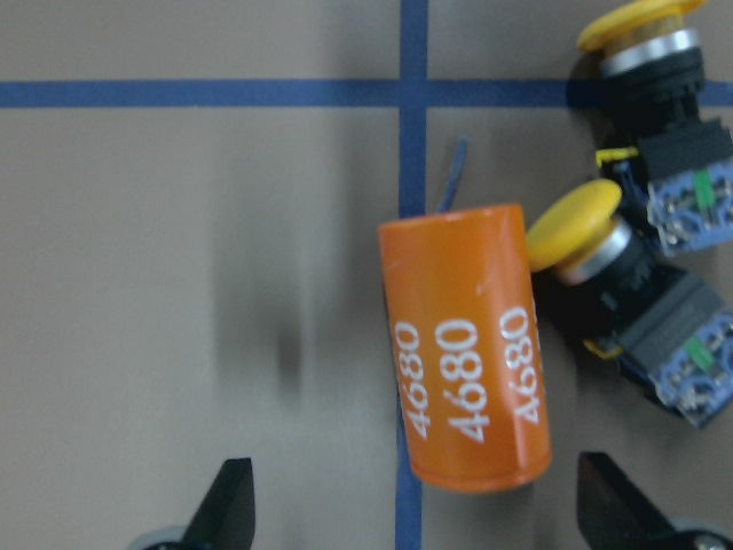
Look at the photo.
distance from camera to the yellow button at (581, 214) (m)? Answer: approximately 0.162 m
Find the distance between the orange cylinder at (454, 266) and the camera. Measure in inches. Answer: approximately 6.0 in
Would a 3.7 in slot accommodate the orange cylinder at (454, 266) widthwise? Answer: yes
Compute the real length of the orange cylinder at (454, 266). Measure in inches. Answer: approximately 3.2 in
